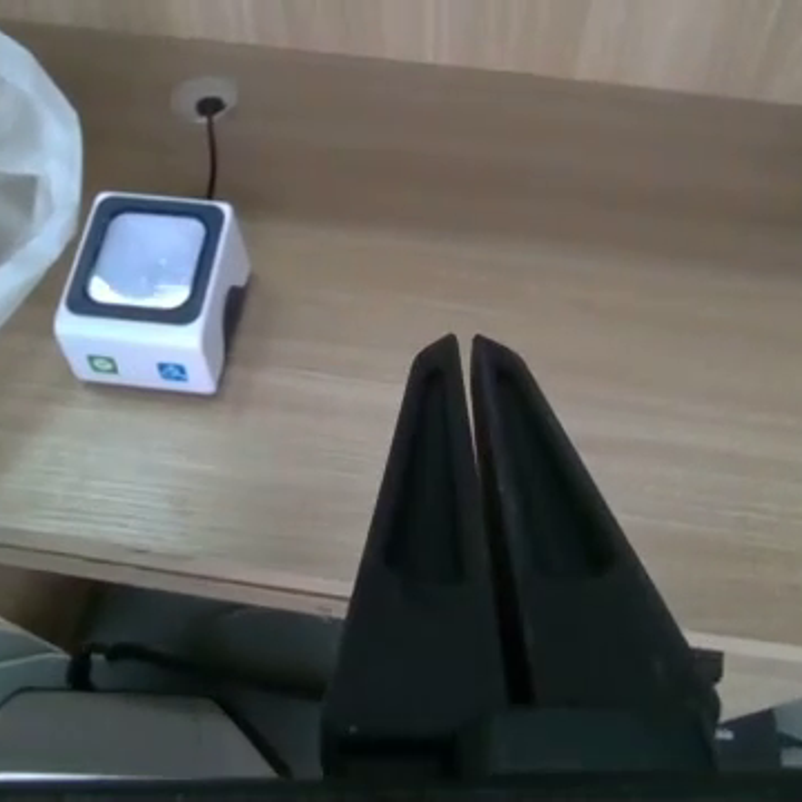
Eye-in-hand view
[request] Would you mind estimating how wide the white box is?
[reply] 10.5cm
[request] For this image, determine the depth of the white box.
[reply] 43.5cm
